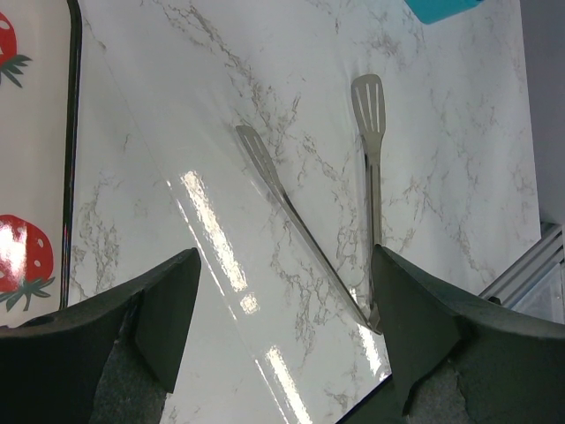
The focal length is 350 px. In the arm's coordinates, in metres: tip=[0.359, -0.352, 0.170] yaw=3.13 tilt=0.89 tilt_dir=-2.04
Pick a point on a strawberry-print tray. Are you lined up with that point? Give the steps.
Strawberry-print tray: at (40, 30)
Going straight down, the gripper lands at: (194, 218)
Gap right in the picture ≈ -0.096 m
Gap up in the picture ≈ 0.126 m
Picture right, in the arm's axes = (cos(yaw), sin(yaw)) = (cos(3.13), sin(3.13)) = (-1.000, 0.012)
Picture up, in the arm's axes = (-sin(yaw), cos(yaw)) = (-0.012, -1.000)
Move = gap right · picture right + gap up · picture up = -0.096 · (-1.000, 0.012) + 0.126 · (-0.012, -1.000) = (0.094, -0.127) m
Target = tip + move = (0.359, -0.352) + (0.094, -0.127) = (0.453, -0.479) m
Distance to move = √(0.094² + (-0.127)²) = 0.158 m
Lined up (within 0.02 m)? 0.158 ≥ 0.02, so no
